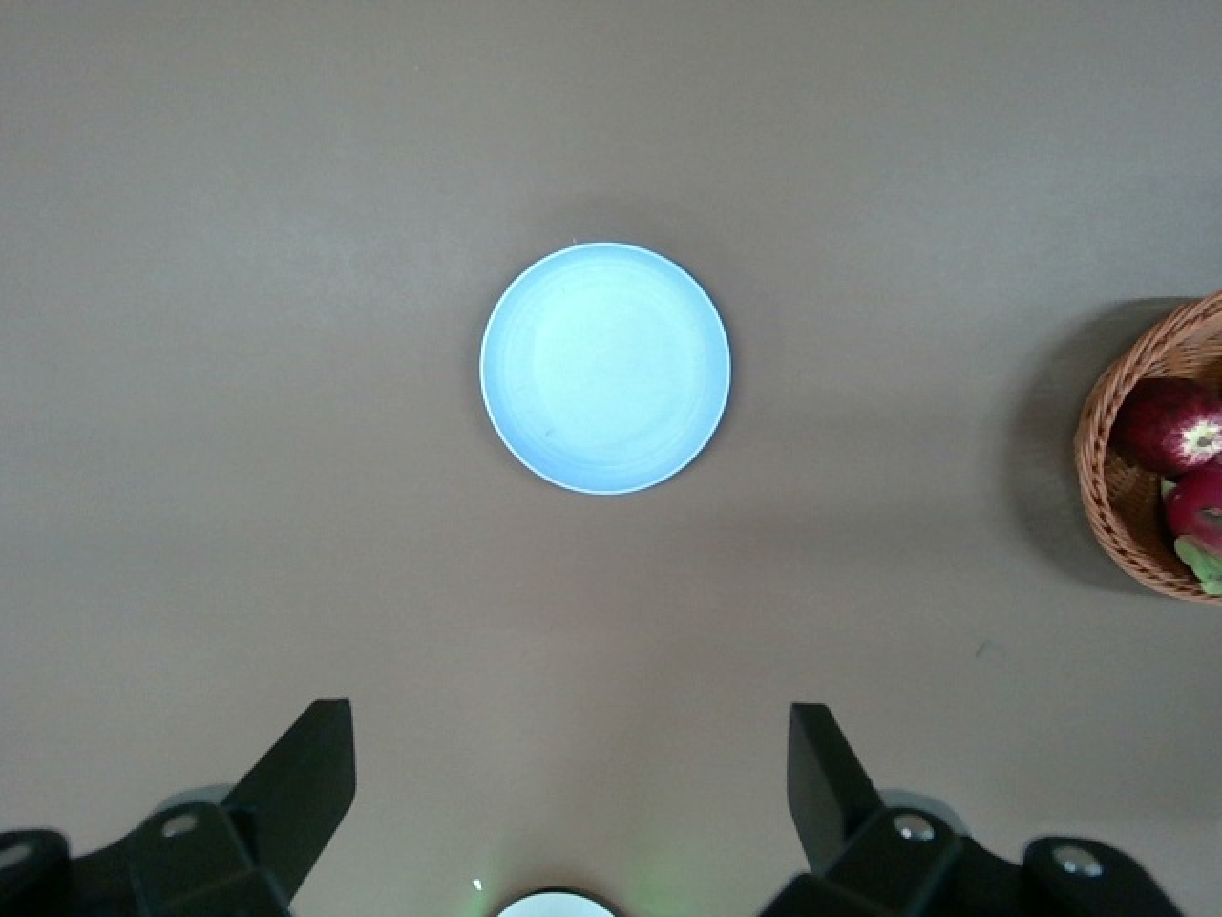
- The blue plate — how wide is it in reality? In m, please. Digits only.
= 0.201
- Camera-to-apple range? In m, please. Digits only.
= 0.528
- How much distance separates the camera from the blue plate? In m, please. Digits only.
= 0.605
